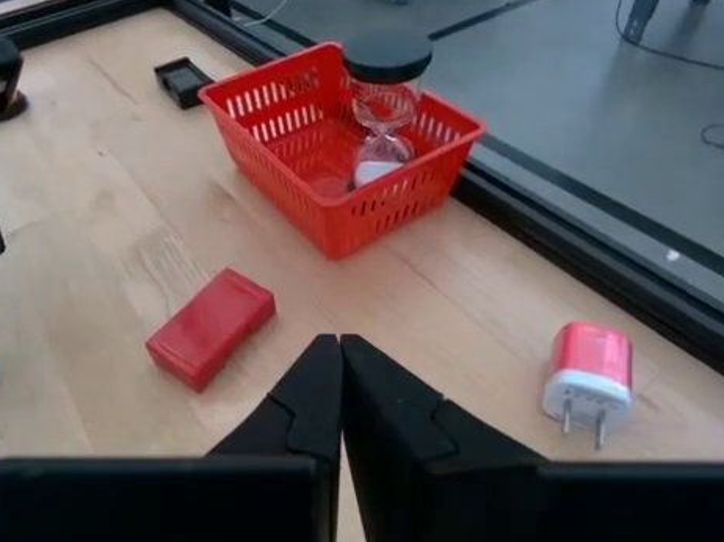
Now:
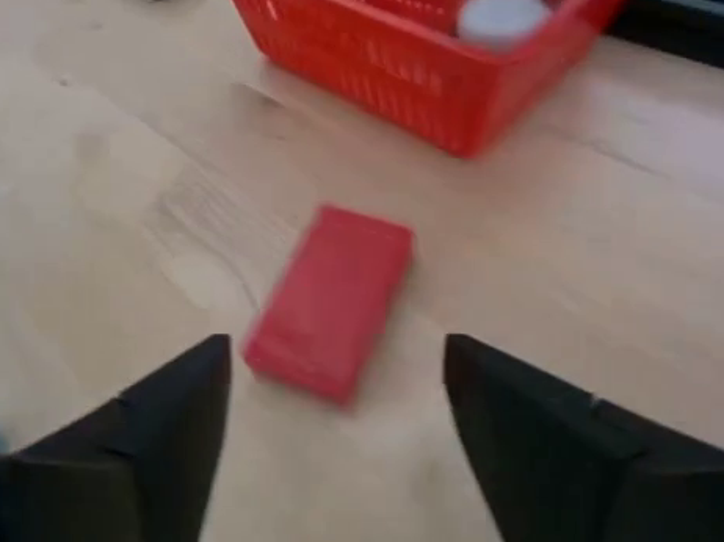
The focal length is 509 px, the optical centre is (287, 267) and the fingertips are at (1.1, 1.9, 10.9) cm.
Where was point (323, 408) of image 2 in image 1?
[186, 392]
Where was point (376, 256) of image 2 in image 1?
[245, 305]
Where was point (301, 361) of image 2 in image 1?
[178, 356]
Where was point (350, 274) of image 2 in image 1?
[224, 312]
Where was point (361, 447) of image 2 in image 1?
[200, 420]
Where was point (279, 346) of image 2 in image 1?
[170, 347]
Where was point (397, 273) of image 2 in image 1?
[256, 319]
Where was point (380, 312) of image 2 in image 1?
[237, 340]
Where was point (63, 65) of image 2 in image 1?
[105, 141]
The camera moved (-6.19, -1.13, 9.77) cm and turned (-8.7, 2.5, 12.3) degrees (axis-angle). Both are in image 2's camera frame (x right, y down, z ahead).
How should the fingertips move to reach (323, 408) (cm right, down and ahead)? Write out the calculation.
Match in image 1: (186, 392)
Lens distortion: small
With the camera's turn undone = (186, 392) rotated by (8.7, -2.5, -12.3) degrees = (186, 334)
Parallax in x = 186 - 323 = -137 px
Pixels from centre = 186 - 287 = -101 px
Depth = (focal length * move right - pixels from centre * move ahead) / parallax = (509 * (-6.19) - (-101) * 9.77) / (-137) = (-3150.71 - (-986.77)) / (-137) = -2163.94 / (-137) = 15.8 cm
Right of the camera = (x - centre x) * depth / focal length = (323 - 287) * 15.8 / 509 = 1.1 cm
Down from the camera = (y - centre y) * depth / focal length = (408 - 267) * 15.8 / 509 = 4.4 cm
From the fingertips = (right, down, depth) - fingertips = (1.1, 4.4, 15.8) - (1.1, 1.9, 10.9) = (0.0, 2.5, 4.9) cm
Between the fingers? no
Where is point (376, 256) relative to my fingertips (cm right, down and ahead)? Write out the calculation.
Match in image 1: (245, 305)
Lens distortion: small
With the camera's turn undone = (245, 305) rotated by (8.7, -2.5, -12.3) degrees = (224, 239)
Parallax in x = 224 - 376 = -152 px
Pixels from centre = 224 - 287 = -63 px
Depth = (focal length * move right - pixels from centre * move ahead) / parallax = (509 * (-6.19) - (-63) * 9.77) / (-152) = (-3150.71 - (-615.51)) / (-152) = -2535.2 / (-152) = 16.7 cm
Right of the camera = (x - centre x) * depth / focal length = (376 - 287) * 16.7 / 509 = 2.9 cm
Down from the camera = (y - centre y) * depth / focal length = (256 - 267) * 16.7 / 509 = -0.4 cm
From the fingertips = (right, down, depth) - fingertips = (2.9, -0.4, 16.7) - (1.1, 1.9, 10.9) = (1.8, -2.3, 5.8) cm
Between the fingers? no
